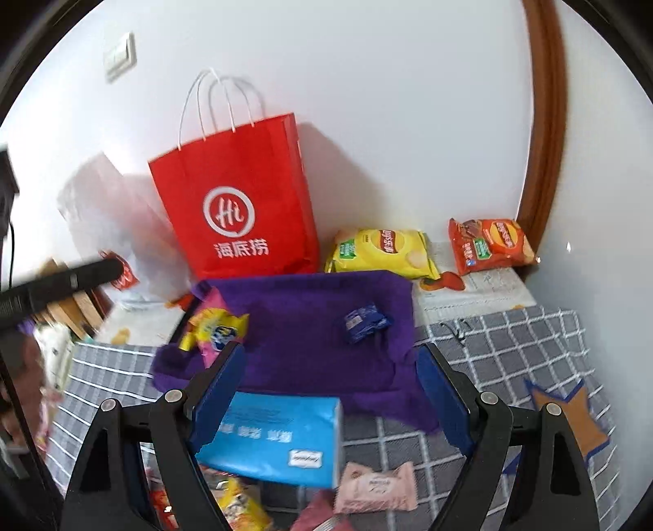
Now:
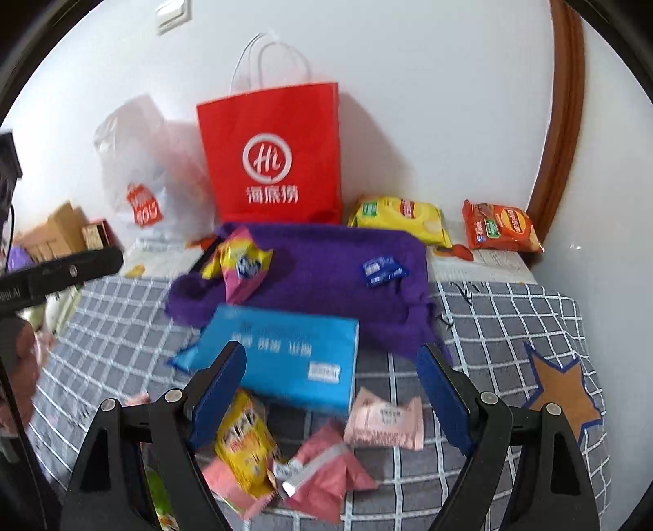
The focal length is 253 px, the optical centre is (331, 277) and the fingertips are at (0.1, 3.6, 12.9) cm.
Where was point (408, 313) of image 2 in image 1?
[394, 372]
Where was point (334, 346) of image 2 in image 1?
[314, 430]
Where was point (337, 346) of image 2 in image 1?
[317, 430]
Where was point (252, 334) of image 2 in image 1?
[233, 421]
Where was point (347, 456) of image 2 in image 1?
[339, 526]
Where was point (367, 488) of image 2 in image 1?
out of view
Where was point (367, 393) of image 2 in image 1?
[355, 465]
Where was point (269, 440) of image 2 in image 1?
[263, 519]
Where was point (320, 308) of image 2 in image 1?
[302, 374]
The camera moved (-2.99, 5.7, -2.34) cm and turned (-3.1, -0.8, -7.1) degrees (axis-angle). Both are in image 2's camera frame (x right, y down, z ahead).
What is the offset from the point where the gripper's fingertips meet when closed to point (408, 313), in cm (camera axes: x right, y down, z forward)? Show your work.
In image 1: (394, 372)
Lens distortion: too large to triangulate
Depth: about 29.4 cm
Right of the camera: about 9.4 cm
Down from the camera: about 4.3 cm
From the fingertips = (right, down, depth) - fingertips = (9.4, 4.3, 29.4) - (0.1, 3.6, 12.9) = (9.3, 0.7, 16.5) cm
Between the fingers? no
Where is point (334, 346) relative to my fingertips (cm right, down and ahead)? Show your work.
In image 1: (314, 430)
Lens distortion: too large to triangulate
Depth: about 21.7 cm
Right of the camera: about 0.2 cm
Down from the camera: about 6.1 cm
From the fingertips = (right, down, depth) - fingertips = (0.2, 6.1, 21.7) - (0.1, 3.6, 12.9) = (0.1, 2.5, 8.8) cm
Between the fingers? no
